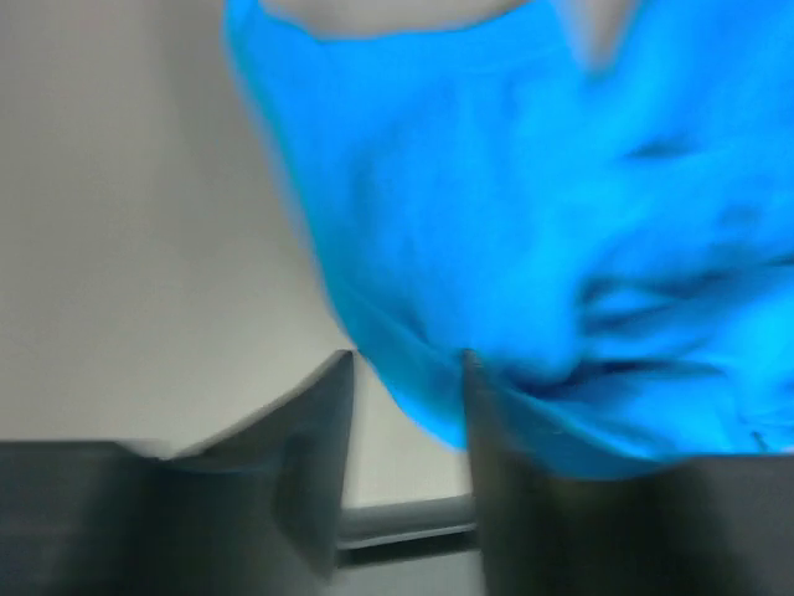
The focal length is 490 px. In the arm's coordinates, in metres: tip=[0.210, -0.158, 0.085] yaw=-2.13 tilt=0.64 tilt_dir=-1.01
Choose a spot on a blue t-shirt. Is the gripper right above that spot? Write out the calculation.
Blue t-shirt: pixel (521, 224)
Going straight down, the gripper lands at: (361, 300)
Error right in the picture ≈ 0.074 m
Error up in the picture ≈ 0.029 m
Picture right, in the arm's axes = (cos(yaw), sin(yaw)) = (cos(-2.13), sin(-2.13)) = (-0.531, -0.848)
Picture up, in the arm's axes = (-sin(yaw), cos(yaw)) = (0.848, -0.531)
Move = error right · picture right + error up · picture up = 0.074 · (-0.531, -0.848) + 0.029 · (0.848, -0.531) = (-0.015, -0.078) m
Goal = tip + move = (0.210, -0.158) + (-0.015, -0.078) = (0.195, -0.236) m
Distance to move = √((-0.015)² + (-0.078)²) = 0.079 m
Lined up (within 0.02 m)? 0.079 ≥ 0.02, so no
